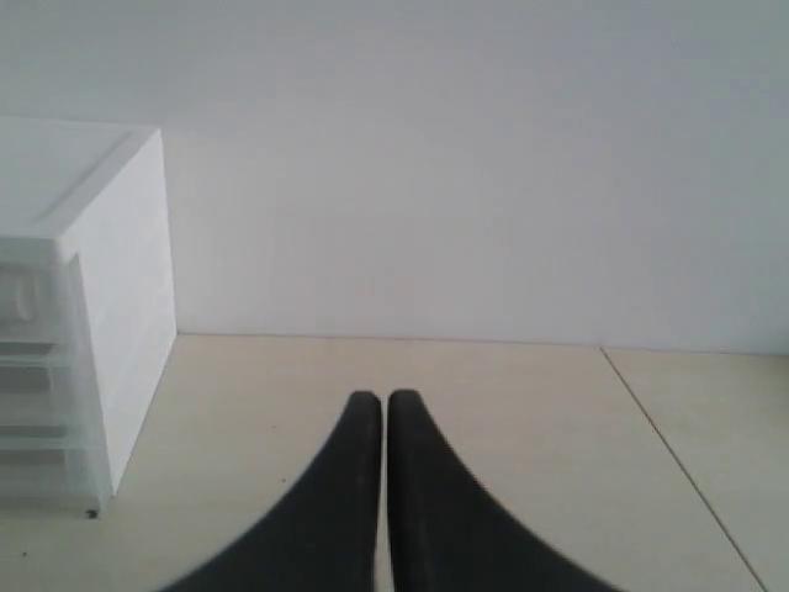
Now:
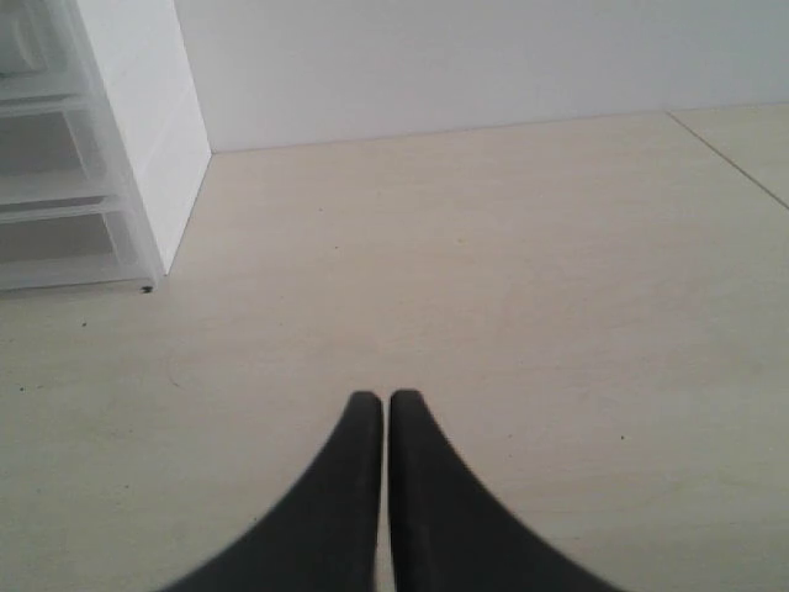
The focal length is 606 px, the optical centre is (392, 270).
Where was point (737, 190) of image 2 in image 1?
[655, 456]
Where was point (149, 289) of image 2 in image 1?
[95, 513]
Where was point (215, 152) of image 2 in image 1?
[180, 333]
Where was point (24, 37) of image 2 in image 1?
[23, 299]
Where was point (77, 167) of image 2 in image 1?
[47, 401]
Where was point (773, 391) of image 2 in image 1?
out of view
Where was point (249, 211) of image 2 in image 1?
[205, 418]
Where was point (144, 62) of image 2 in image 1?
[131, 290]
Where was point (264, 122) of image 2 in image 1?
[233, 313]
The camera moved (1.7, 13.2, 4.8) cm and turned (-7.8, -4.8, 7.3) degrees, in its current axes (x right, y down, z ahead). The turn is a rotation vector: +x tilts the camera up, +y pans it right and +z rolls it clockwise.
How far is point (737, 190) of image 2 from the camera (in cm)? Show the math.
Match in image 1: (655, 456)
Lens distortion: small
Corrected for the turn = (655, 456) rotated by (7.8, 4.8, -7.3) degrees = (726, 337)
Shift in y = 337 - 190 = 147 px
Pixels from centre = 337 - 270 = 67 px
Depth = (focal length * move down - pixels from centre * move ahead) / shift = (606 * 13.2 - 67 * 4.8) / 147 = (7999.2 - 321.6) / 147 = 7677.6 / 147 = 52.2 cm
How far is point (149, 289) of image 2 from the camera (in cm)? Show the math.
Match in image 1: (95, 513)
Lens distortion: small
Corrected for the turn = (95, 513) rotated by (7.8, 4.8, -7.3) degrees = (193, 445)
Shift in y = 445 - 289 = 156 px
Pixels from centre = 445 - 270 = 175 px
Depth = (focal length * move down - pixels from centre * move ahead) / shift = (606 * 13.2 - 175 * 4.8) / 156 = (7999.2 - 840) / 156 = 7159.2 / 156 = 45.9 cm
